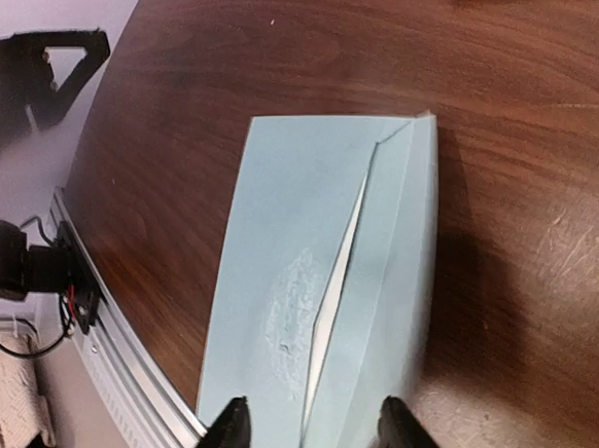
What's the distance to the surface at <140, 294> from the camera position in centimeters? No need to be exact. 29
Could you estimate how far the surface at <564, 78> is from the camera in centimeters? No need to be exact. 12
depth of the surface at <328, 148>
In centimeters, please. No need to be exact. 19
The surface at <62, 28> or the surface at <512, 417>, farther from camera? surface at <62, 28>
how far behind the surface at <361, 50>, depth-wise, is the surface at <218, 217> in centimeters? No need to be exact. 5
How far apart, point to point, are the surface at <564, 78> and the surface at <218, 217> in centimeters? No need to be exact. 22
